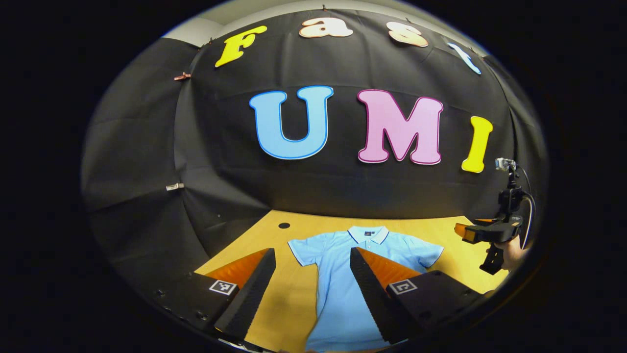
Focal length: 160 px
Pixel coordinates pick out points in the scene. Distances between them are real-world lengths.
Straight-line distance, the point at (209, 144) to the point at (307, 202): 598 mm.
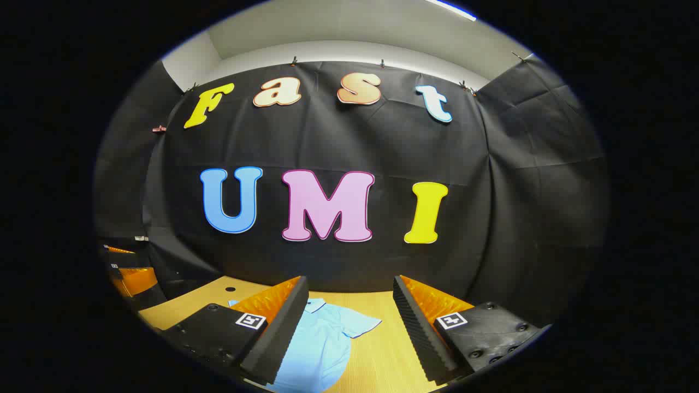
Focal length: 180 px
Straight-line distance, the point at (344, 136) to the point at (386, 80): 478 mm.
